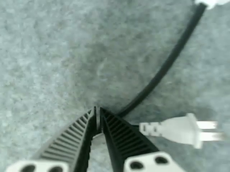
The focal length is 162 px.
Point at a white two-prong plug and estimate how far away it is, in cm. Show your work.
Pixel: (176, 129)
Edge pixels: (178, 143), (185, 115)
Size in pixels = sqrt((185 - 178)^2 + (143 - 115)^2) = 29 px
Real size: about 2.1 cm
Depth = focal length * real size / size in pixels = 162 * 2.1 / 29 = 11.7 cm
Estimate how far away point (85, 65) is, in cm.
13.1
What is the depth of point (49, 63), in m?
0.13
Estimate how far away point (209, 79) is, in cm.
12.5
